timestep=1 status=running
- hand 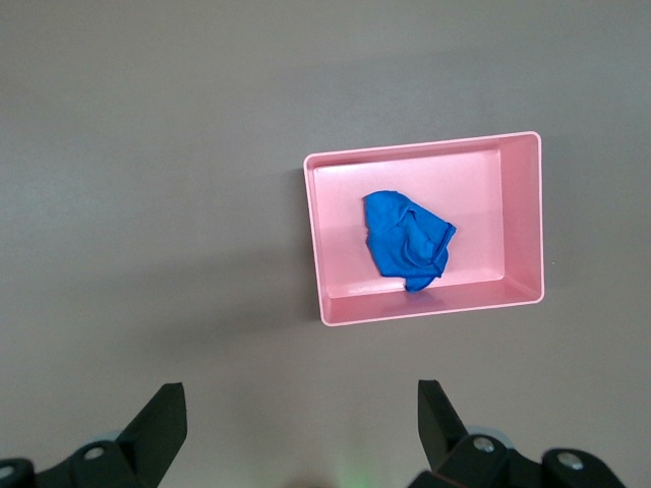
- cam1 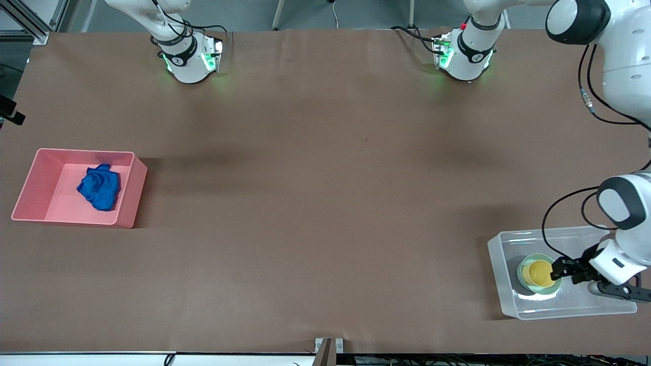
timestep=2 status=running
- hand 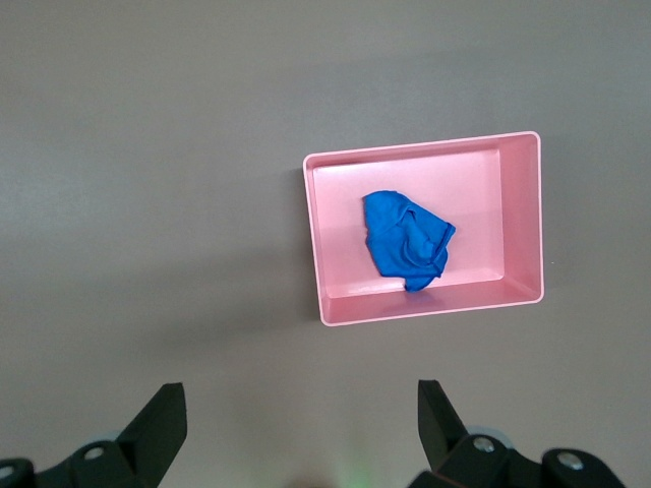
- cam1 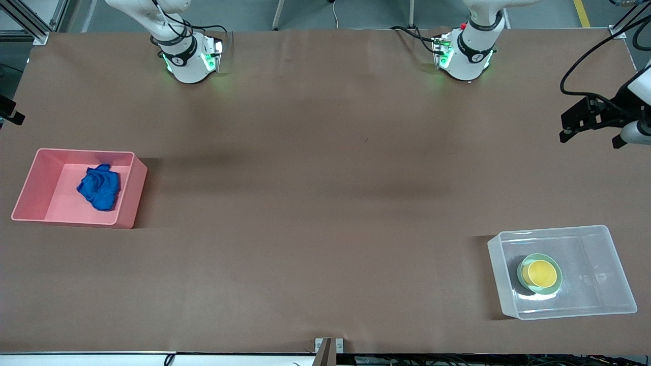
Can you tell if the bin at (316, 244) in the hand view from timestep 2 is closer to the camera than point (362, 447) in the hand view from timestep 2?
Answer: yes
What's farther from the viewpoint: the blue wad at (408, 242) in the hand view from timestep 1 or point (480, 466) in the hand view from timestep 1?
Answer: the blue wad at (408, 242) in the hand view from timestep 1
